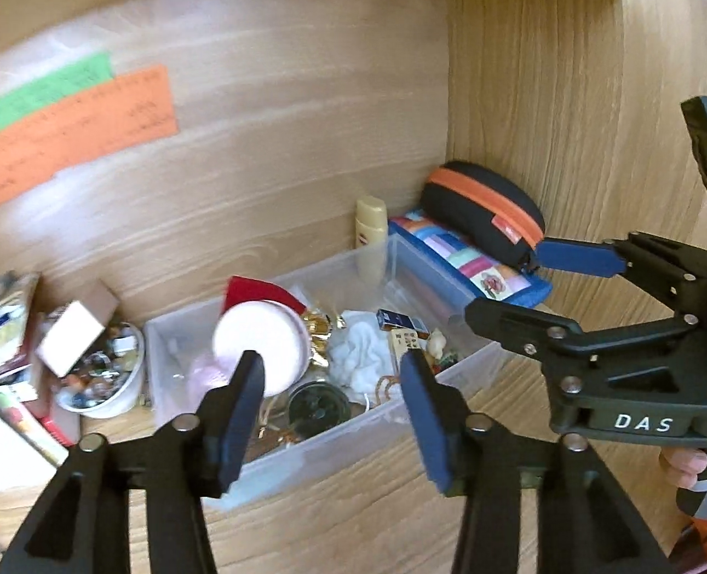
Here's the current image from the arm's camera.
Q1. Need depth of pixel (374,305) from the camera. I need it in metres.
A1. 0.365 metres

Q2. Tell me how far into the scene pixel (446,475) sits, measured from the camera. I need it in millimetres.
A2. 67 millimetres

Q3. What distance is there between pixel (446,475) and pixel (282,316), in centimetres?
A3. 14.6 centimetres

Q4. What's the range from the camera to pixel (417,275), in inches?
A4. 13.5 inches

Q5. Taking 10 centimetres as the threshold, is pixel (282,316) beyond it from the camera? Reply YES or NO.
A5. YES

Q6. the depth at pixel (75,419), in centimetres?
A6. 22.0 centimetres

